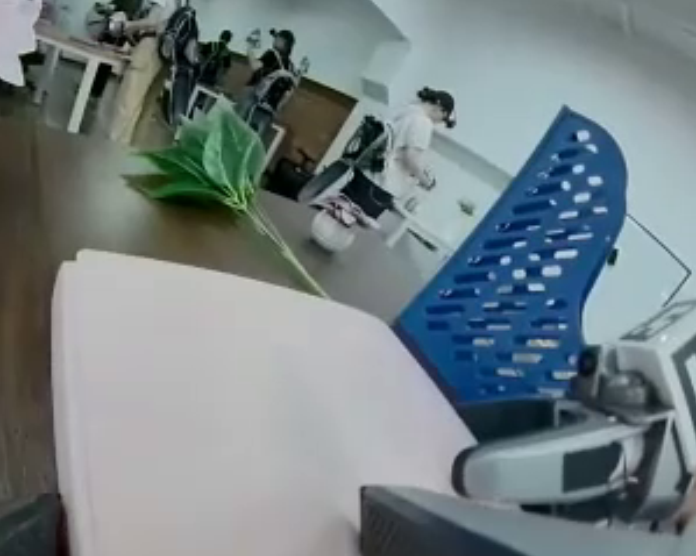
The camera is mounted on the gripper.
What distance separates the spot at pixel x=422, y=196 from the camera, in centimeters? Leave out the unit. 289.8
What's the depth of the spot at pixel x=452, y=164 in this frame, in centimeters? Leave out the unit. 312.0
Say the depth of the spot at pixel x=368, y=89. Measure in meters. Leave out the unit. 3.581
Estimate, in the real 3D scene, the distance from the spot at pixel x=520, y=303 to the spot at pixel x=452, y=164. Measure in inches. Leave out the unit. 118.4
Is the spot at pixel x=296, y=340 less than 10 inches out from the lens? Yep
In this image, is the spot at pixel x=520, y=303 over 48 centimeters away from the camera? Nope
